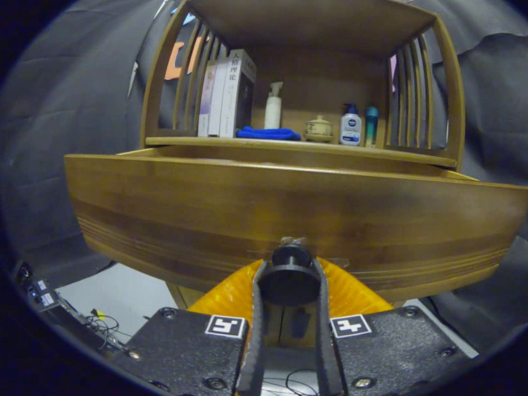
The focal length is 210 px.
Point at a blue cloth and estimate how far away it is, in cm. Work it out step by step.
Pixel: (279, 133)
Endpoints: (238, 131), (298, 135)
Apparent size = sqrt((298 - 238)^2 + (135 - 131)^2) = 60 px
Physical size ≈ 14.5 cm
Depth = focal length * physical size / apparent size = 210 * 14.5 / 60 = 50.8 cm
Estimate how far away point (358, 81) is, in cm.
56.4
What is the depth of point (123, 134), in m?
0.82
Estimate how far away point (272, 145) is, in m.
0.29
